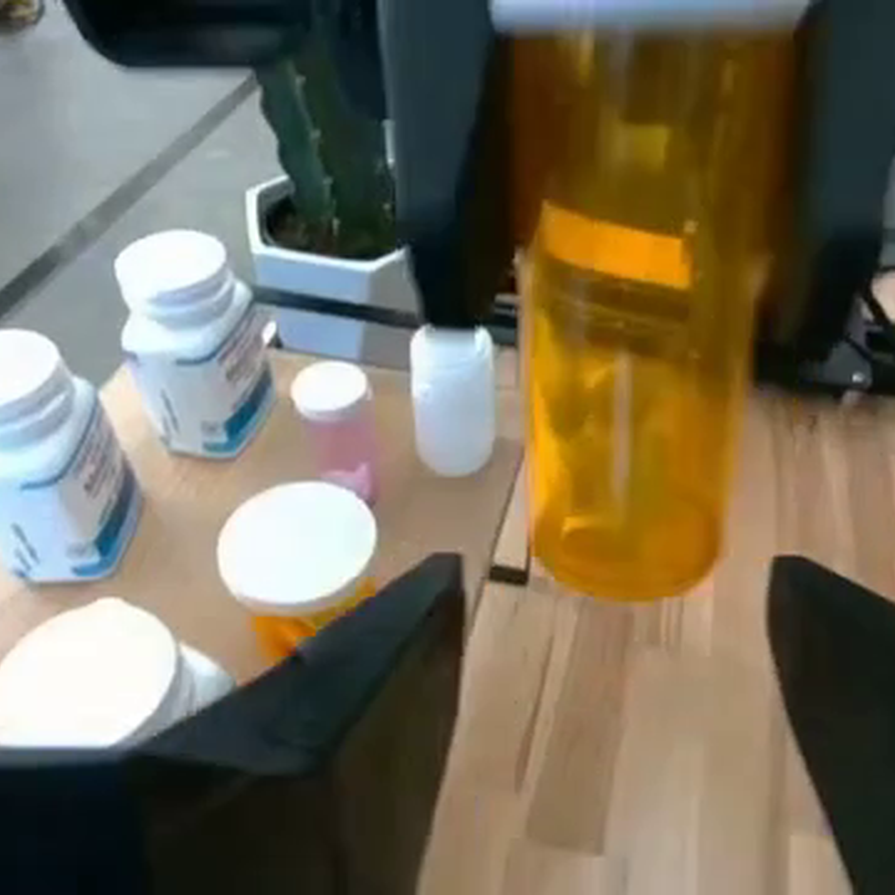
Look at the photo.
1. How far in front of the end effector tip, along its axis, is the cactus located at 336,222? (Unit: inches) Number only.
16.4
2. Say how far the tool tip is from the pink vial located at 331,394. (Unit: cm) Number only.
21.0
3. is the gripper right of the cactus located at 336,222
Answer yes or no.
yes
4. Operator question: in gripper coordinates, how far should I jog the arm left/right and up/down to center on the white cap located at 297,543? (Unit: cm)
left: 8.8, then down: 5.0
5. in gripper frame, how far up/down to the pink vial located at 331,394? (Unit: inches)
down: 0.9
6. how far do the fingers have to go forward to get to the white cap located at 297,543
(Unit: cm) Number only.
11.7
